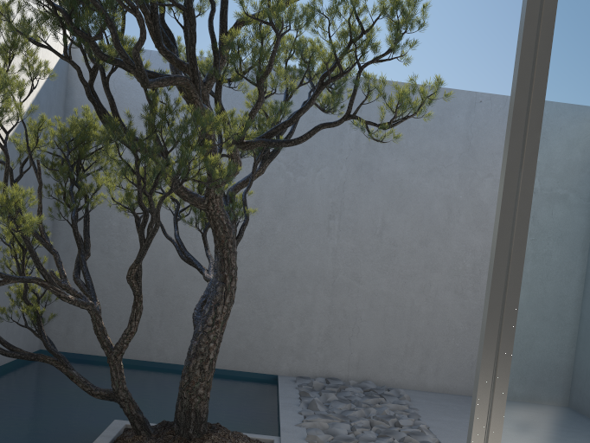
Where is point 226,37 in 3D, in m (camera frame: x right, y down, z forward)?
(-0.30, -0.79, 3.39)

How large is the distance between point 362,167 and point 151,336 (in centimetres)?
243

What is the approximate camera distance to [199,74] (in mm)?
3537

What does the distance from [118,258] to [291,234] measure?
5.15ft

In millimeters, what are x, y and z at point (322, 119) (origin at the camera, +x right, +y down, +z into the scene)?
(245, -905, 6968)

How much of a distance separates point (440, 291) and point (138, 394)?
2.92 metres

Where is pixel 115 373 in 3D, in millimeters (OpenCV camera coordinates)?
(-923, 780, 3891)

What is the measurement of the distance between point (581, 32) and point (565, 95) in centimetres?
9

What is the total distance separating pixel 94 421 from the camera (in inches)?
181

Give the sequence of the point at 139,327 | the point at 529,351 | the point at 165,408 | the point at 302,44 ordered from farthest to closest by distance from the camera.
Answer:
the point at 139,327 > the point at 165,408 > the point at 302,44 > the point at 529,351

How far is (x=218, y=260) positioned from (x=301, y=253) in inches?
116

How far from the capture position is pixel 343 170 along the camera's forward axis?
22.8 feet

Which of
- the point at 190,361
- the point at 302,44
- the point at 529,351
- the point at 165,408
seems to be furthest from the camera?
the point at 165,408

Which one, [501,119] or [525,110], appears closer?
[525,110]

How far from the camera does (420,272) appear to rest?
22.8 ft

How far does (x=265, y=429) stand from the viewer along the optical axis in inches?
192

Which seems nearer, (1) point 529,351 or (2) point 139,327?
(1) point 529,351

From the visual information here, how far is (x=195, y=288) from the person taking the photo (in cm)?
687

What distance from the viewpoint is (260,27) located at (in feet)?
10.5

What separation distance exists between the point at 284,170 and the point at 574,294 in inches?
233

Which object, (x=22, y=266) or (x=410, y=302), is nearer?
(x=22, y=266)

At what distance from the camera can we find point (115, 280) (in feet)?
22.5

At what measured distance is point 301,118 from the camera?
696 cm
